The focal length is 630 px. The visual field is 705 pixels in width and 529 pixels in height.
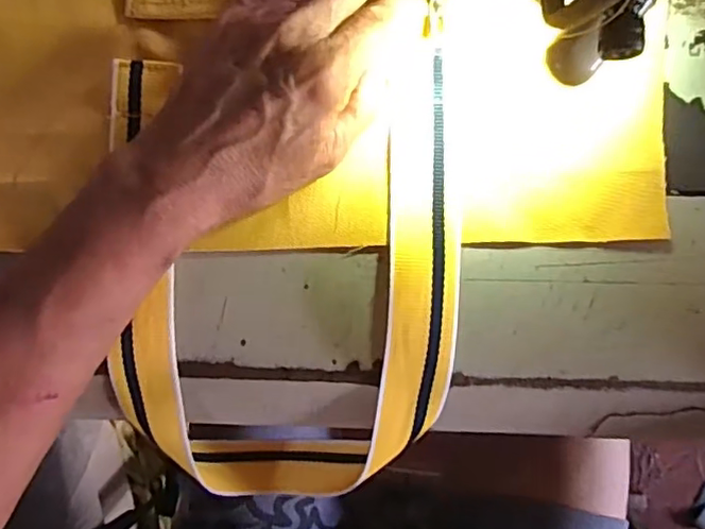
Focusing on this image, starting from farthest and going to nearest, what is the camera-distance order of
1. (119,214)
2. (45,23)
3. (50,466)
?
(50,466)
(45,23)
(119,214)

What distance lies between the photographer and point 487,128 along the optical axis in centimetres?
30.7

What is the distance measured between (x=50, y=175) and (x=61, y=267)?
69mm

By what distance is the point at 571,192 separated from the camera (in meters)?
0.312

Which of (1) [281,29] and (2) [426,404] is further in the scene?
(2) [426,404]

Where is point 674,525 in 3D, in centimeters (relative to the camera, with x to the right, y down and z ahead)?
(54.9, 44.6, 110.3)

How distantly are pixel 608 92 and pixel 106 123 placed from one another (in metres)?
0.245

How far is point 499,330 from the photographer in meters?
0.311

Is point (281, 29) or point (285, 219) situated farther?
point (285, 219)

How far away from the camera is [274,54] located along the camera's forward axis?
0.256 meters

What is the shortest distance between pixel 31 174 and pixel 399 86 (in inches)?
7.31

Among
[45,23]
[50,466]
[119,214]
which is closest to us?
[119,214]

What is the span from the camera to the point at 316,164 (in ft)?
0.912

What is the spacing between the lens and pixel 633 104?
1.027 ft

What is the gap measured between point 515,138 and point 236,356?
0.173 metres

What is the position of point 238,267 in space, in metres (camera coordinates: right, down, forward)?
(-0.056, 0.001, 0.304)

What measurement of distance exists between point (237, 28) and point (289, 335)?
0.144m

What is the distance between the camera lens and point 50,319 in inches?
9.84

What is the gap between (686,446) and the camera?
3.616ft

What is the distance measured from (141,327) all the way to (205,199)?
0.078 meters

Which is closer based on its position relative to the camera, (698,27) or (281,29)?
(281,29)

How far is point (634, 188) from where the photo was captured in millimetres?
313

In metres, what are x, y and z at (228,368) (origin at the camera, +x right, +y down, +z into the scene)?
(-0.062, 0.051, 0.308)
